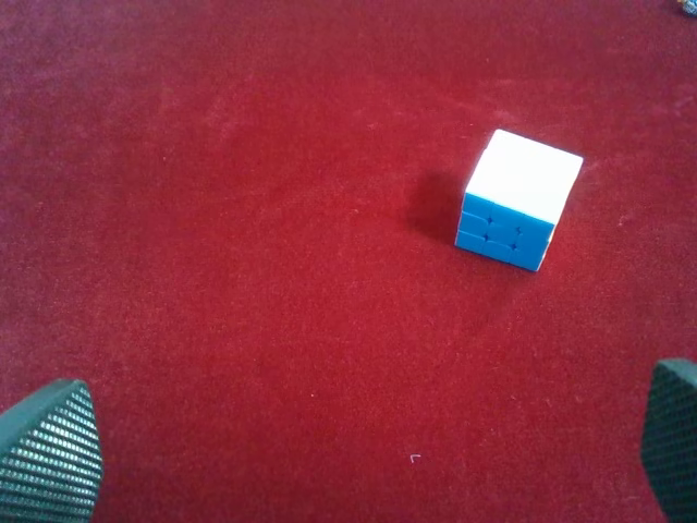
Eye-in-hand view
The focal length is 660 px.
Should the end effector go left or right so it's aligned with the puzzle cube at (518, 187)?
right
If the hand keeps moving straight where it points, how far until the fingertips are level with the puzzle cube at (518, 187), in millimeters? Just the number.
275
